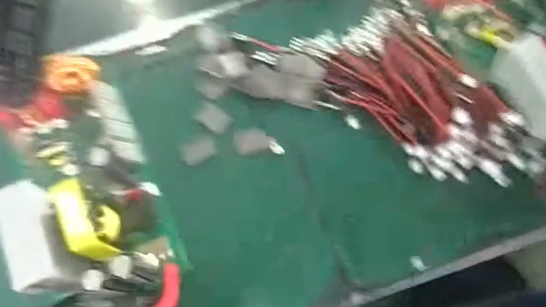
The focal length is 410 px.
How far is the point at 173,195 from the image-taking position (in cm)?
31.7

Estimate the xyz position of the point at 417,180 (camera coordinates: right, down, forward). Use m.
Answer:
(0.114, 0.021, 0.314)

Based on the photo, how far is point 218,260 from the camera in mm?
302

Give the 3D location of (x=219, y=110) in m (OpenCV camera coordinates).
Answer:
(-0.043, -0.034, 0.343)

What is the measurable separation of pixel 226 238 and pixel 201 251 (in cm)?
2.0

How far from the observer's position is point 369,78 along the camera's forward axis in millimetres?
340

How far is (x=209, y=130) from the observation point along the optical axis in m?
0.337

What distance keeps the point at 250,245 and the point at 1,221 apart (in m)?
0.162

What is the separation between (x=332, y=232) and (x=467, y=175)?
0.113 meters

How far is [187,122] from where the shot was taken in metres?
0.339

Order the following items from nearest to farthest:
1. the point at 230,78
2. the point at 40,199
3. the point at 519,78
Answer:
the point at 40,199
the point at 519,78
the point at 230,78

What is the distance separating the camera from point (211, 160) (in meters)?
0.329

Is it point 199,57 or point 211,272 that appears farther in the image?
point 199,57

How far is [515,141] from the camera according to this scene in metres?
0.303

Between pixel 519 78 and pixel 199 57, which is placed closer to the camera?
pixel 519 78

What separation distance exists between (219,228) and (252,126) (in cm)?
8.7

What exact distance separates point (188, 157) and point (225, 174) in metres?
0.032

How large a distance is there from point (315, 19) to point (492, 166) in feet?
0.659

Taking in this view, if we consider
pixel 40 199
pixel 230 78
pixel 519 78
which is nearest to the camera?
pixel 40 199

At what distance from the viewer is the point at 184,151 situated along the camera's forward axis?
0.330 meters

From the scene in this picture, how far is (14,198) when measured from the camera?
10.49 inches

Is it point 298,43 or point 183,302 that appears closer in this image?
point 183,302

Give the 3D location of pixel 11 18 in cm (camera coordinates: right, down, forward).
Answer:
(-19.7, -10.1, 33.1)
